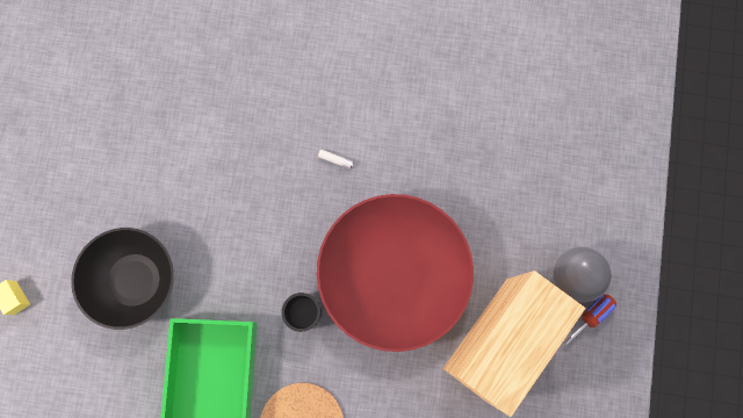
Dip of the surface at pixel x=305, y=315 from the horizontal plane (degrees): 0
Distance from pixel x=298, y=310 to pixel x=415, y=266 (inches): 6
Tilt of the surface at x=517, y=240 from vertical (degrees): 90
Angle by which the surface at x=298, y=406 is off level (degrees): 0
